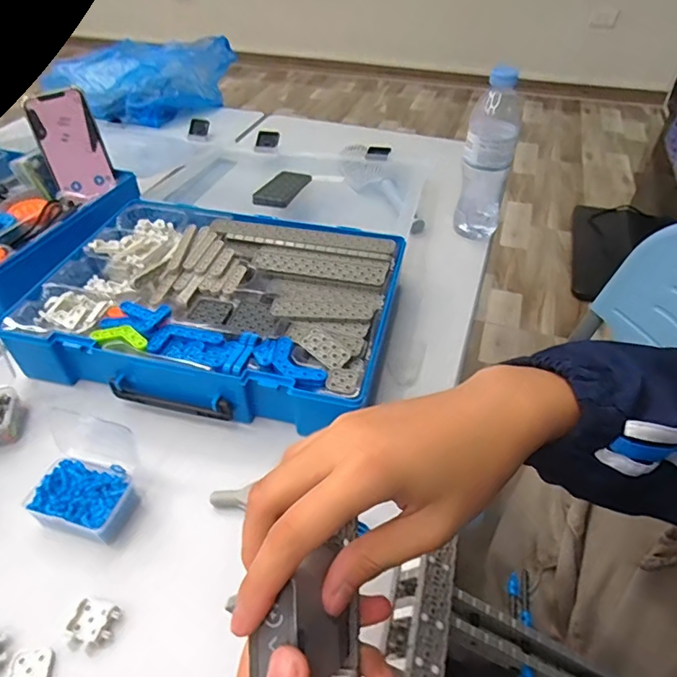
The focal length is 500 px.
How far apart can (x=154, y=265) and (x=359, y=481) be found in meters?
0.456

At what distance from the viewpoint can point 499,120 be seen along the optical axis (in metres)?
0.628

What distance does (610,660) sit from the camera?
436 mm

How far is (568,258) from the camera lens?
68.80 inches

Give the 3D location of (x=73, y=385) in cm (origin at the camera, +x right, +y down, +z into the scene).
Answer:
(-27.0, 4.7, 50.5)

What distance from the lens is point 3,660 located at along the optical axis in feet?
1.088

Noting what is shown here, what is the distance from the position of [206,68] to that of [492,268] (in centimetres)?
110.7

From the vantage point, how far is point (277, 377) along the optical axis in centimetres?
43.1

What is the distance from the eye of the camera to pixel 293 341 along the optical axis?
0.470m

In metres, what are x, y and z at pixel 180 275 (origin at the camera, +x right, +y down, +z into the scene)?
(-0.173, -0.069, 0.541)

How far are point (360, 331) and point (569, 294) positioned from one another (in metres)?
1.320

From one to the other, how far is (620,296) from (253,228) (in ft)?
1.836

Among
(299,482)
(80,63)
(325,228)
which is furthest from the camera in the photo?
(80,63)

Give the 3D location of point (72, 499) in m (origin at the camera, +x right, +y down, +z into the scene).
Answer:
(-0.211, 0.128, 0.393)

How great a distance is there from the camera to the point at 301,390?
42.2cm

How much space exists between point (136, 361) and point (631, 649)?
503mm

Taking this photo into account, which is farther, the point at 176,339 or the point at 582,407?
the point at 176,339

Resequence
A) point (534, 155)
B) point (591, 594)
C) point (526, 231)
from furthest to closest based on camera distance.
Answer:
point (534, 155) > point (526, 231) > point (591, 594)

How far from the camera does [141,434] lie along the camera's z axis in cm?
45.0

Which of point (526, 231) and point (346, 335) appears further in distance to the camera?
point (526, 231)

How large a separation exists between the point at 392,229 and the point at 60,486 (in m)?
0.538

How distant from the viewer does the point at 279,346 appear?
45.9 cm

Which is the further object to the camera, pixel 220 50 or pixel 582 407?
pixel 220 50
